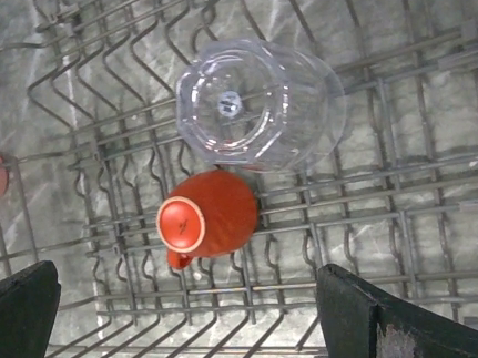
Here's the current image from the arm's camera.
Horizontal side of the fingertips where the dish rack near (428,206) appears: right
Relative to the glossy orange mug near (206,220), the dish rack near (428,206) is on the right in the image.
